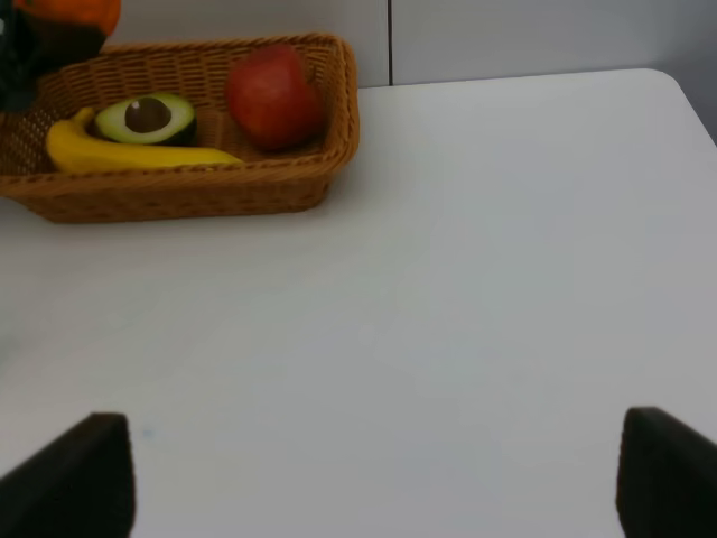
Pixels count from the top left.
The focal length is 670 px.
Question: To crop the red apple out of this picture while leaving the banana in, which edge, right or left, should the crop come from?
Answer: Right.

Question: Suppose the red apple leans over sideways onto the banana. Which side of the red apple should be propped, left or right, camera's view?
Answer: Left.

